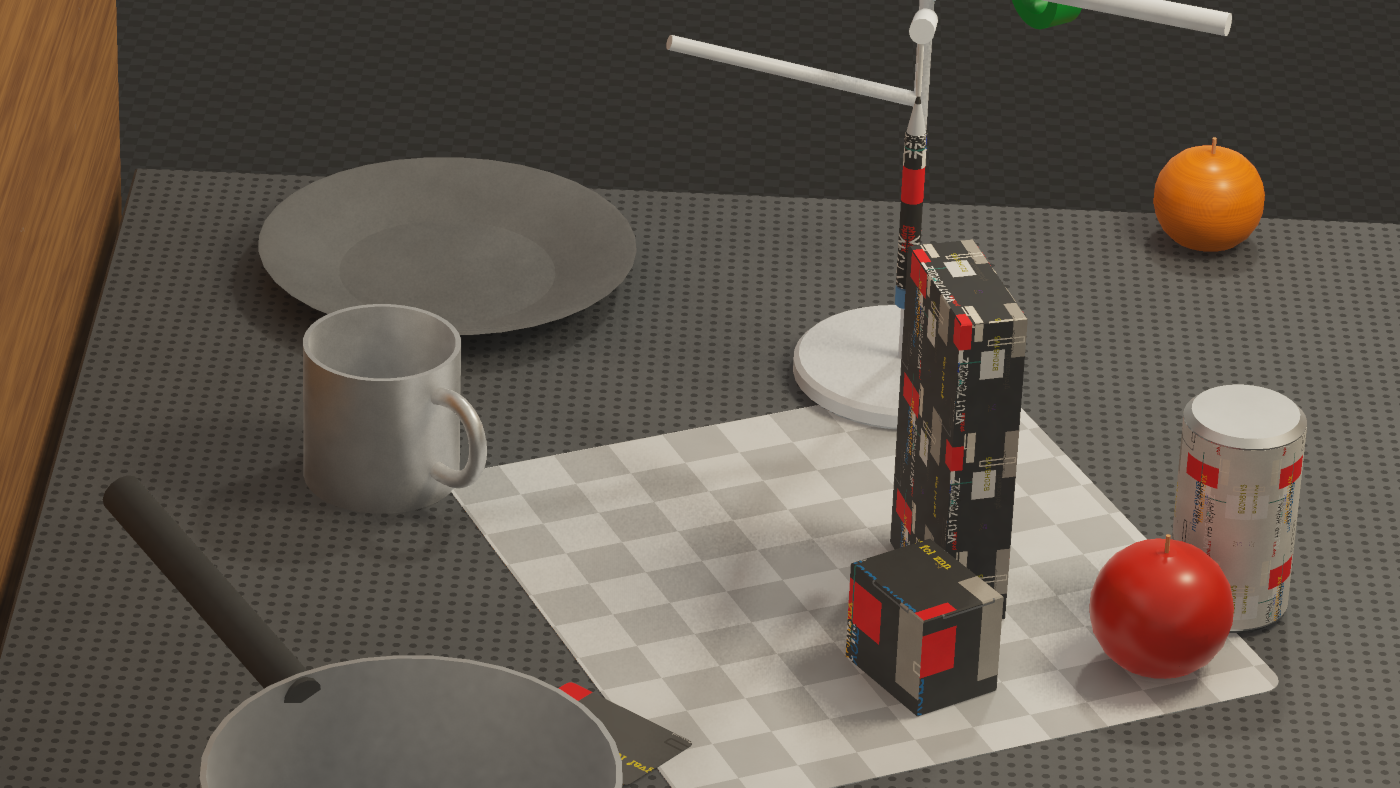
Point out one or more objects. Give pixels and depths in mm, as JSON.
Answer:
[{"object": "plate", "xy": [449, 242], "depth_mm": 3083}, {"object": "box", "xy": [959, 409], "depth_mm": 2659}]

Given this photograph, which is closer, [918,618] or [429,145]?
[918,618]

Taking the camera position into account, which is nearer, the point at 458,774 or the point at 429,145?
the point at 458,774

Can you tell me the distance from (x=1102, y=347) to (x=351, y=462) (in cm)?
48.4

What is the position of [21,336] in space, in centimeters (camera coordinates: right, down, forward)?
(-37.4, -3.2, 278.1)

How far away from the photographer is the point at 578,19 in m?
5.164

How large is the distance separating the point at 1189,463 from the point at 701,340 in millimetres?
404

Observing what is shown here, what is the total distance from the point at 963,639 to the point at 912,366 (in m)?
0.167

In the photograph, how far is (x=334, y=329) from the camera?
283.7 cm

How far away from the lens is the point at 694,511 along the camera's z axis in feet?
9.262

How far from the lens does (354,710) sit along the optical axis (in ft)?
8.134

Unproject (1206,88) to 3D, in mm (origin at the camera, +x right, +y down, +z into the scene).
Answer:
(509, -307, 5074)

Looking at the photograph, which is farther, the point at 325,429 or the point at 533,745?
the point at 325,429

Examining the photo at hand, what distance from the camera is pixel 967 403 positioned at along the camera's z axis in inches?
104.66

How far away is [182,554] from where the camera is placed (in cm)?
251.4

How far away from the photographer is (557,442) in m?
2.886

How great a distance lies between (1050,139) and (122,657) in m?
2.411

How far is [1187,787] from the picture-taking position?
2602 millimetres
